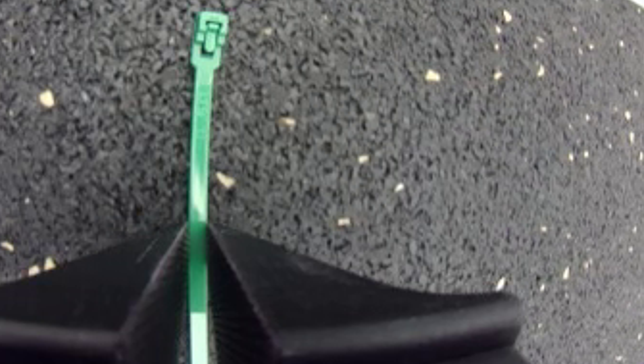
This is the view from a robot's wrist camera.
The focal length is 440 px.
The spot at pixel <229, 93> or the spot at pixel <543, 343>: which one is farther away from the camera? From the camera's viewpoint, the farther of the spot at pixel <229, 93> and the spot at pixel <543, 343> is the spot at pixel <543, 343>.
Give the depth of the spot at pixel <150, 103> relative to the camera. From where the picture was taken, the spot at pixel <150, 103> is about 0.109 metres away.
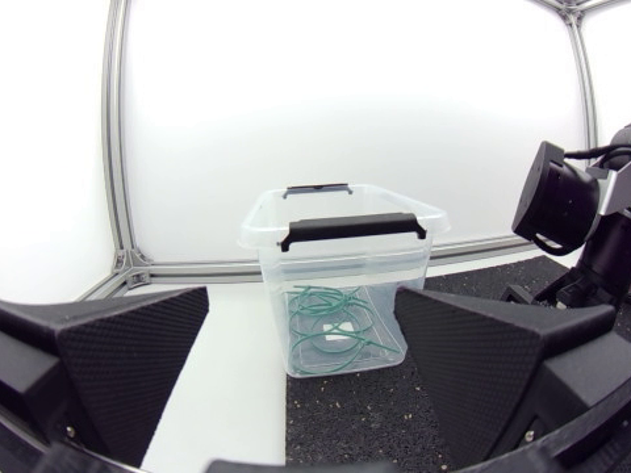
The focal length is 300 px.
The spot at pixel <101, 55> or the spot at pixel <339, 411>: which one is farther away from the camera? From the camera's viewpoint, the farther of the spot at pixel <101, 55> and the spot at pixel <339, 411> is the spot at pixel <101, 55>.
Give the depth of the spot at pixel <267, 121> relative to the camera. From where the picture was taken, the spot at pixel <267, 121> is about 0.566 metres away.
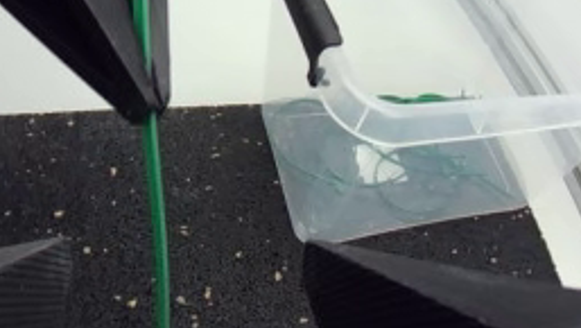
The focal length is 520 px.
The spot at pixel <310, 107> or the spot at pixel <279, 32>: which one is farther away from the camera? From the camera's viewpoint, the farther of the spot at pixel <310, 107> and the spot at pixel <279, 32> is the spot at pixel <279, 32>.
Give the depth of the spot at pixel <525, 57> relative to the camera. From where the picture was taken, the spot at pixel <525, 57> is about 0.444 metres away.
